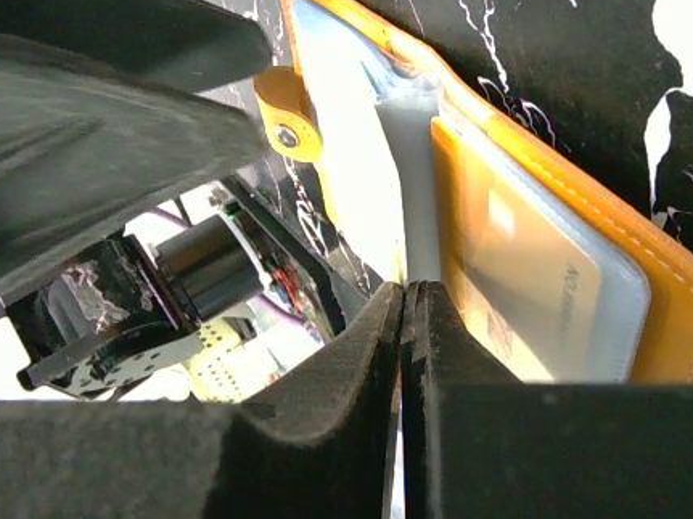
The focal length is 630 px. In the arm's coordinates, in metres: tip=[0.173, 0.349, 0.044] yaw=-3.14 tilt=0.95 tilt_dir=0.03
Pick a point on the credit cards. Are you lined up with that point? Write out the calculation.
Credit cards: pixel (547, 278)
Spot straight below the gripper: (464, 256)
Gap right in the image ~ 0.025 m
Gap up in the image ~ 0.023 m, ignoring height (the point only appears below the landing spot because of the viewpoint)
Image right, in the arm's axes = (cos(yaw), sin(yaw)) = (cos(-3.14), sin(-3.14)) = (-1.000, -0.002)
Image up, in the arm's axes = (-sin(yaw), cos(yaw)) = (0.002, -1.000)
Move = gap right * image right + gap up * image up = 0.025 * (-1.000, -0.002) + 0.023 * (0.002, -1.000) = (-0.025, -0.023) m
Goal = tip + move = (0.173, 0.349) + (-0.025, -0.023) = (0.148, 0.326) m
Distance to move = sqrt((-0.025)**2 + (-0.023)**2) = 0.034 m
Lined up (within 0.02 m)? 0.034 >= 0.02, so no
